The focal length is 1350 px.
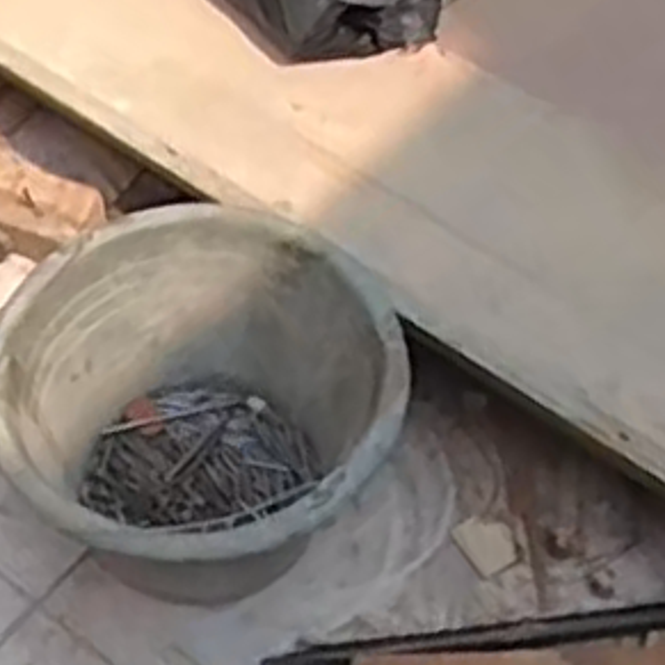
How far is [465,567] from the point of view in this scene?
0.905 metres

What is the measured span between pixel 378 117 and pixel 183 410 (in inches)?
10.42

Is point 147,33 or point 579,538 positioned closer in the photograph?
point 579,538

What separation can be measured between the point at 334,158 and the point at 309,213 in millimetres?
46

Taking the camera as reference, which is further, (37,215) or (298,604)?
(37,215)

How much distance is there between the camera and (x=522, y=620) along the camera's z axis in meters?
0.877

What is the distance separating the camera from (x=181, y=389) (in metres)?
0.950

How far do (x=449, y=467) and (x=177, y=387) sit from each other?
197mm

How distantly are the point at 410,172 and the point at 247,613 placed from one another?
0.338 metres

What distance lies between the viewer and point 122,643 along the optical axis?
0.860 meters

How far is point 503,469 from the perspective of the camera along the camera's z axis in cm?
94.6

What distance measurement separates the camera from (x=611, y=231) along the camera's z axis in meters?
0.936

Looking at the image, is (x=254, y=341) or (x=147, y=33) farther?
(x=147, y=33)

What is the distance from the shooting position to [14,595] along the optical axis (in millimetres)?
875

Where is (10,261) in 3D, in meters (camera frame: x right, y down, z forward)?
(-0.247, -0.054, 1.019)

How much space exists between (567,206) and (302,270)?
20.6 centimetres

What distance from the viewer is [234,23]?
1.056m

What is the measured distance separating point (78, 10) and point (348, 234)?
315 mm

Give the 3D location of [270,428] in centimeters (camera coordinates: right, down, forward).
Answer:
(-4.3, 6.6, 93.9)

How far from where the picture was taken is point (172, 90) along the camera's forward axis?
3.535ft

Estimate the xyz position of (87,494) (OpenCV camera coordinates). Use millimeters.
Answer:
(-164, 109, 898)
